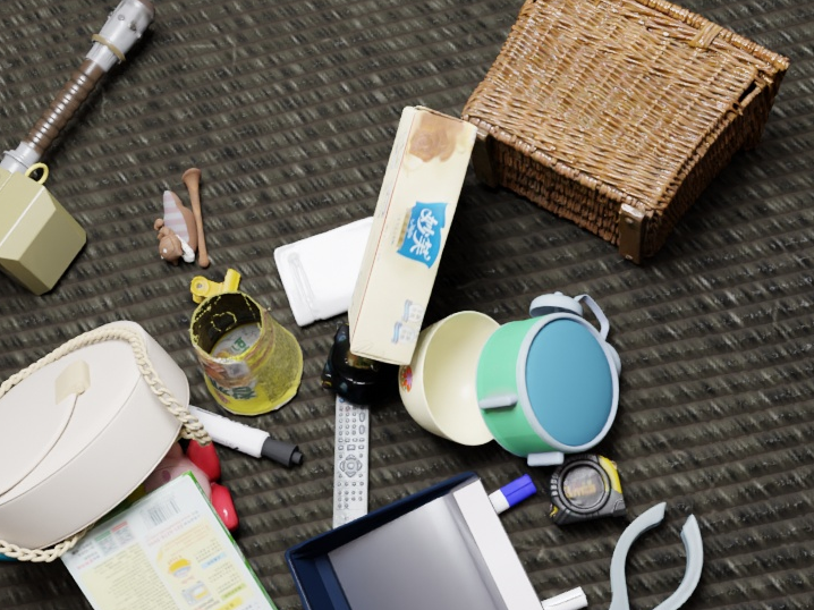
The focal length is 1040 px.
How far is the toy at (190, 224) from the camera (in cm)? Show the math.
Opposite edges: (190, 168), (201, 268)
Real size ~ 10.3 cm
Size in pixels = sqrt((201 - 190)**2 + (268 - 168)**2) = 101 px
Depth = focal length * real size / size in pixels = 1040 * 10.3 / 101 = 106.1 cm
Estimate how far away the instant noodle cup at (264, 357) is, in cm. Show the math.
Opposite edges: (241, 291), (242, 416)
Real size ~ 11.6 cm
Size in pixels = sqrt((242 - 241)**2 + (416 - 291)**2) = 125 px
Depth = focal length * real size / size in pixels = 1040 * 11.6 / 125 = 96.5 cm
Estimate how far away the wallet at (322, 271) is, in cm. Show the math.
Opposite edges: (273, 256), (372, 222)
Real size ~ 10.3 cm
Size in pixels = sqrt((372 - 273)**2 + (256 - 222)**2) = 105 px
Depth = focal length * real size / size in pixels = 1040 * 10.3 / 105 = 102.0 cm
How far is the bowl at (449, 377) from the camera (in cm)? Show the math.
Opposite edges: (460, 311), (461, 445)
Real size ~ 12.1 cm
Size in pixels = sqrt((461 - 460)**2 + (445 - 311)**2) = 134 px
Depth = focal length * real size / size in pixels = 1040 * 12.1 / 134 = 93.9 cm
